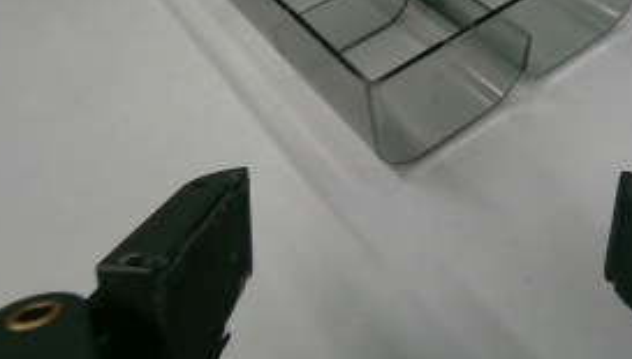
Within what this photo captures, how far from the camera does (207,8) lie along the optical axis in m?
0.233

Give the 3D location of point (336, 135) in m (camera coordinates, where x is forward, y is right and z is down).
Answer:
(0.176, 0.008, -0.015)

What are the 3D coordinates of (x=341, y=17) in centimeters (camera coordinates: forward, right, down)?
(20.9, 1.1, -6.8)

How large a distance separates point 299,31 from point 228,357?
9.5 cm

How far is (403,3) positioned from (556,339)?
141 mm

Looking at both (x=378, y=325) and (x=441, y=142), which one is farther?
(x=441, y=142)

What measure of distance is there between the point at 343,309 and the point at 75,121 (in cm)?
13.2

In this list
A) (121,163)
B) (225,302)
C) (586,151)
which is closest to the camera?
(225,302)

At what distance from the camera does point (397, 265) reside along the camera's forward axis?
0.474ft

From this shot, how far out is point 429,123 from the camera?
0.506 feet

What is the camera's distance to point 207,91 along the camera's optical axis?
20.1cm

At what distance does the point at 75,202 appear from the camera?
182mm

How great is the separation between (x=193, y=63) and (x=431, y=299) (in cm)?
13.7

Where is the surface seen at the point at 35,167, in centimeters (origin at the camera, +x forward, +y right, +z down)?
(19.5, -10.0, -0.4)

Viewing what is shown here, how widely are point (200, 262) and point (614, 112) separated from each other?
0.497 ft

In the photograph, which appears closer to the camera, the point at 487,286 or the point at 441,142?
the point at 487,286

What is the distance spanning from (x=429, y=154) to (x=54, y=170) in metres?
0.133

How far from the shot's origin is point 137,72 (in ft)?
0.707

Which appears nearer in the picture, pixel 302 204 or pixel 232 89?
pixel 302 204

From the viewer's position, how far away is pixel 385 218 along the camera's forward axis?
15.4 centimetres

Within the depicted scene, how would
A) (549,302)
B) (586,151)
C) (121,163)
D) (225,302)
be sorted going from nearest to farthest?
1. (225,302)
2. (549,302)
3. (586,151)
4. (121,163)

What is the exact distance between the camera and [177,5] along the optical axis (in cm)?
23.8

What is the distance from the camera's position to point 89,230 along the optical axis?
174 mm
